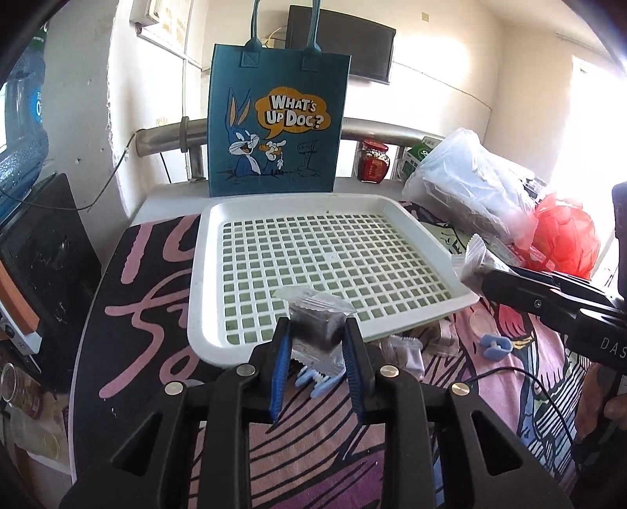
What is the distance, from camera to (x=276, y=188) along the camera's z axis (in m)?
0.460

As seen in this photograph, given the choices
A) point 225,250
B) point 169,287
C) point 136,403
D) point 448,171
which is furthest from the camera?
point 448,171

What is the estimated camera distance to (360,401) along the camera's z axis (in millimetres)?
68

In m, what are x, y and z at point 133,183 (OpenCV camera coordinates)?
(-0.370, -0.161, 0.366)

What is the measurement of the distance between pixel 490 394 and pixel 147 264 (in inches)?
17.10

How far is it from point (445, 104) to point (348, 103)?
3.093ft

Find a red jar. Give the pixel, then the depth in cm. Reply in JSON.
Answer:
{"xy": [372, 161], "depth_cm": 52.5}

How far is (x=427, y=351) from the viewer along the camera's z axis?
8.56 inches

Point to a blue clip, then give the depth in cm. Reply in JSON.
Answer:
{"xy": [496, 347], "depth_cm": 20.1}

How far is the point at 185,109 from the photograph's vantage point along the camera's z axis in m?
0.747

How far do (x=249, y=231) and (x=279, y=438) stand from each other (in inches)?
10.09

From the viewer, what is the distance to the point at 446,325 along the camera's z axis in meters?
0.222

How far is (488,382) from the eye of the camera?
185mm

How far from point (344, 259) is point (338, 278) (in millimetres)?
38

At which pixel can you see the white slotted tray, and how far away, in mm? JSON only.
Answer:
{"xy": [208, 274], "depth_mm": 226}

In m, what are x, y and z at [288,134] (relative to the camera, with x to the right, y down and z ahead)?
(-0.051, -0.243, 0.408)

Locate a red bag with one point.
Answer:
(564, 235)

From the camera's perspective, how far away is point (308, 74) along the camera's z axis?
1.120ft

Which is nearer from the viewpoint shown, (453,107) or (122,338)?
(122,338)

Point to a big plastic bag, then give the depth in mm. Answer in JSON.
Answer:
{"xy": [470, 188], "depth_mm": 429}

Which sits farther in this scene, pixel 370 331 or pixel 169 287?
pixel 169 287

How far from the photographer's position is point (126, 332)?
18.3cm
